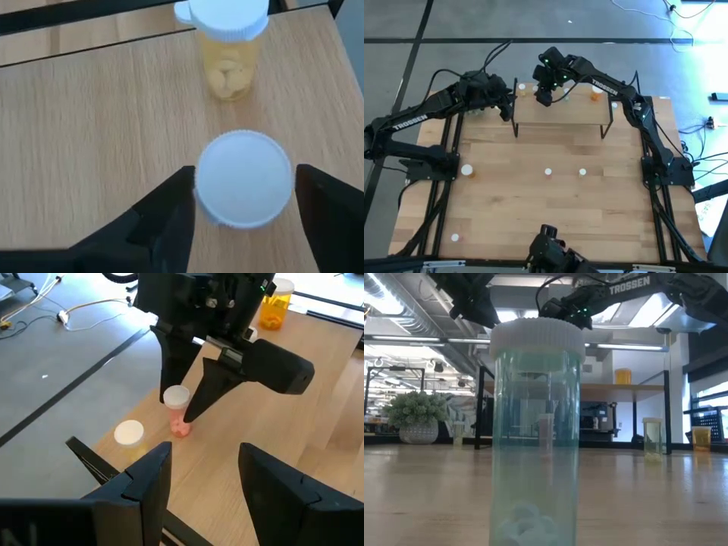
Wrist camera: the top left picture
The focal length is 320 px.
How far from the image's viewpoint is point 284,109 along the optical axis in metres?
0.148

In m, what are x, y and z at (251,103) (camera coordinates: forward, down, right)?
(0.151, -0.016, 0.034)

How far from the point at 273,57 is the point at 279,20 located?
0.074 ft

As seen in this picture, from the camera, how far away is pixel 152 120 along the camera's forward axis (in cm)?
15.6

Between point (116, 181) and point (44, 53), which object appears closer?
point (116, 181)

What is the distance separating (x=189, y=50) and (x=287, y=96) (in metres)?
0.057

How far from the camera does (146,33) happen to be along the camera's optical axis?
0.356m

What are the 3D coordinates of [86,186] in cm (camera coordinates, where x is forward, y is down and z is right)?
(15.0, 2.3, -4.3)

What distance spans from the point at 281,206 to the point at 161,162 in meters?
0.076

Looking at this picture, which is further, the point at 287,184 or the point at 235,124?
the point at 235,124

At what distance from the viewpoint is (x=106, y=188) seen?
14.9 cm

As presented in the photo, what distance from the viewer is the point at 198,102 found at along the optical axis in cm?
15.6

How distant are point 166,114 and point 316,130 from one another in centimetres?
7.2

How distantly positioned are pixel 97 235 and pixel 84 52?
0.430 ft

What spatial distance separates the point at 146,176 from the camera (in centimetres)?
14.8

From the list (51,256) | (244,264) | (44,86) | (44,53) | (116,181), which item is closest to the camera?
(51,256)

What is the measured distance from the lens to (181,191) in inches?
3.24

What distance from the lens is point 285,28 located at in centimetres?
16.0

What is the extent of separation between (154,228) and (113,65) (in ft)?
0.399

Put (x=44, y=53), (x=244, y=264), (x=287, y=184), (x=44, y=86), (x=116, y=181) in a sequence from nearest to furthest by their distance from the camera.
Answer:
(x=287, y=184) < (x=244, y=264) < (x=116, y=181) < (x=44, y=86) < (x=44, y=53)

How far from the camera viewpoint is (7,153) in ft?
0.529

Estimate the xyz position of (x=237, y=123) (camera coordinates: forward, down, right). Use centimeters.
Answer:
(14.9, -0.6, 2.7)

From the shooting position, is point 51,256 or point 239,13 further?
point 239,13
